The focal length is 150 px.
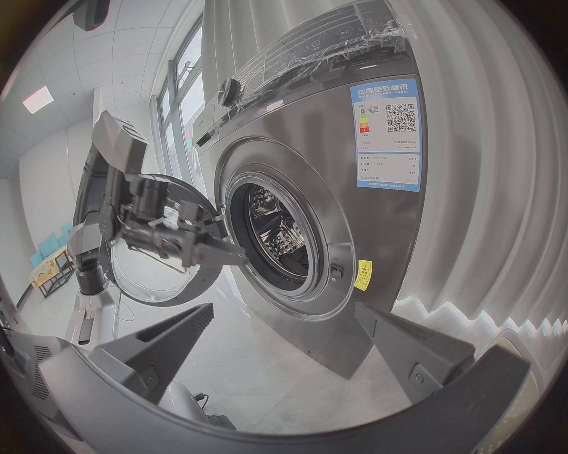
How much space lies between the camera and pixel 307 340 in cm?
39.4

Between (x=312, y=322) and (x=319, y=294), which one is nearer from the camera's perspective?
(x=319, y=294)

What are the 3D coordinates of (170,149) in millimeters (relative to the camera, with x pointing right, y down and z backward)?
(-2387, -1644, -2567)

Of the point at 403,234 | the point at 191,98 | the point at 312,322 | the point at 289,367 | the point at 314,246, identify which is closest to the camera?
the point at 403,234

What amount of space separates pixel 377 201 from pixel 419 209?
4.5 cm

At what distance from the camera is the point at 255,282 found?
515 millimetres

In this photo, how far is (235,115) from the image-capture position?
0.794 feet

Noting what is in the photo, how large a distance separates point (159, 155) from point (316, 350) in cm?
422.0

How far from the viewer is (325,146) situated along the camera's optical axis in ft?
0.547

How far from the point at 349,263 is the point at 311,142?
175 mm

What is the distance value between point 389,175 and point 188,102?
106.55 inches

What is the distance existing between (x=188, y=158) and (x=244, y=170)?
2.503 metres

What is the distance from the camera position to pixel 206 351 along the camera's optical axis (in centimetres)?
49.2

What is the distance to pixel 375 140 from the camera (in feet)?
0.416

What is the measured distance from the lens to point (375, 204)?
0.503 feet

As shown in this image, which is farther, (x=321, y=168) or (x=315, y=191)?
(x=315, y=191)

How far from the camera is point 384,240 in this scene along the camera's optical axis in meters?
0.159

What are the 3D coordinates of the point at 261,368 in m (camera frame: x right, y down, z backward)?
(-0.081, 0.516, -0.434)

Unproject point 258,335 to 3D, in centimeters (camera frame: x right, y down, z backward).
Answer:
(-11.1, 46.4, -56.5)

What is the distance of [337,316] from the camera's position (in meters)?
0.266

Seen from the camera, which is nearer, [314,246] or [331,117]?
[331,117]

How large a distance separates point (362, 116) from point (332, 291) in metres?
0.266

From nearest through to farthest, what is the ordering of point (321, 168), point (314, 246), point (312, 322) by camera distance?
point (321, 168), point (314, 246), point (312, 322)
